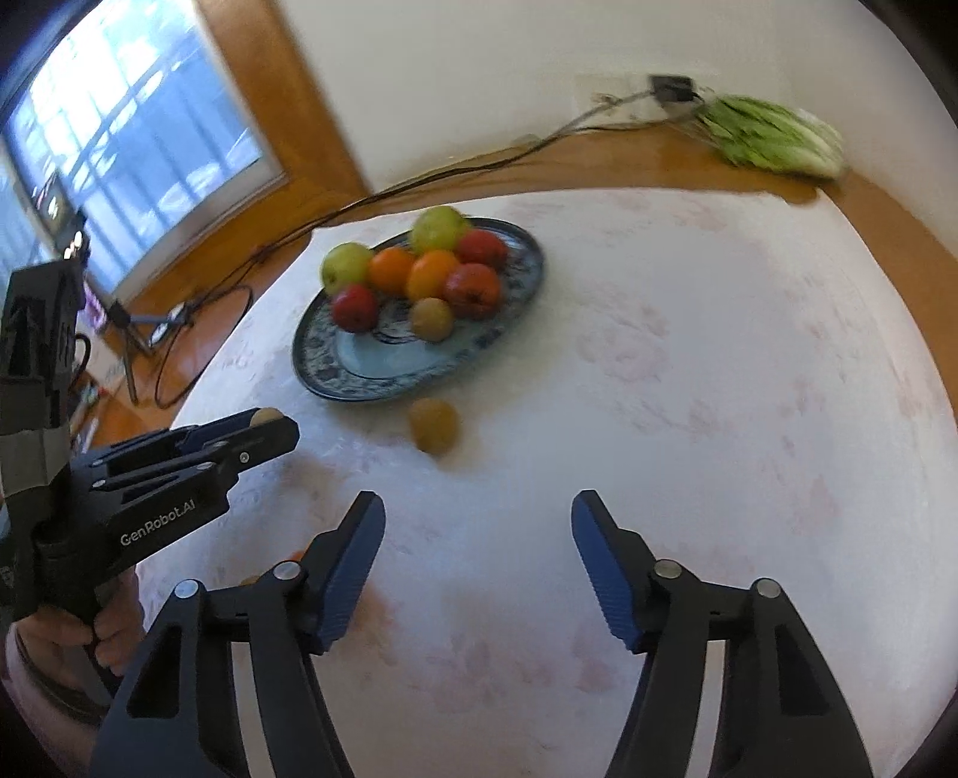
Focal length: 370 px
Give your best guess for how wide the brown fruit at (434, 419) is.
2.2 cm
How far from the camera would you say the orange at (430, 271) is?
1) 11.3 cm
2) 20.7 cm
3) 6.2 cm
4) 3.4 cm
2) 20.7 cm
How far off is the orange at (430, 271) from the red fruit at (354, 306)?
1) 2.6 cm
2) 5.3 cm
3) 10.9 cm
4) 22.2 cm
2) 5.3 cm
